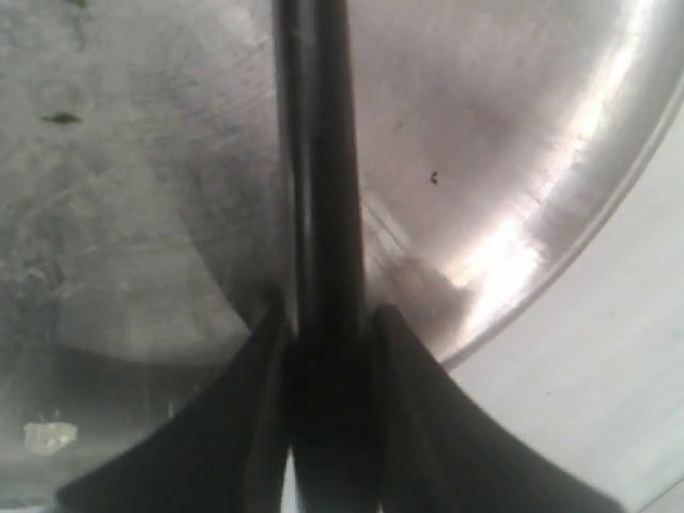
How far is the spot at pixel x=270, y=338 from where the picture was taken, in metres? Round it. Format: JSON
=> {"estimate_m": 0.10}
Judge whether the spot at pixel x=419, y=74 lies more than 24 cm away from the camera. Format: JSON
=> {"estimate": false}
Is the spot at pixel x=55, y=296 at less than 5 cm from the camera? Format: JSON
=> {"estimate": false}
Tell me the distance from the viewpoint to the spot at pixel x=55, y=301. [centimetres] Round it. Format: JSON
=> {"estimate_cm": 11}
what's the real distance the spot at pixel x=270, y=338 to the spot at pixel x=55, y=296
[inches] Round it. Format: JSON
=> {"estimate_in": 2}
